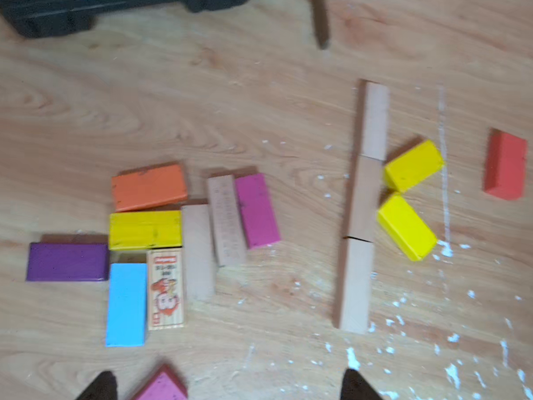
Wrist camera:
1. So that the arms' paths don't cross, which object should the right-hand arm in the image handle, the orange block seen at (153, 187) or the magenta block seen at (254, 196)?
the magenta block
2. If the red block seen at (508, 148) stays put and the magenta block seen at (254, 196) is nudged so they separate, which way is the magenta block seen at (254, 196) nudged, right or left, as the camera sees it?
left
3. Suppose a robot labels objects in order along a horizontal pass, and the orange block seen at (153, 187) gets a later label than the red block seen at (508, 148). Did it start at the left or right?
right
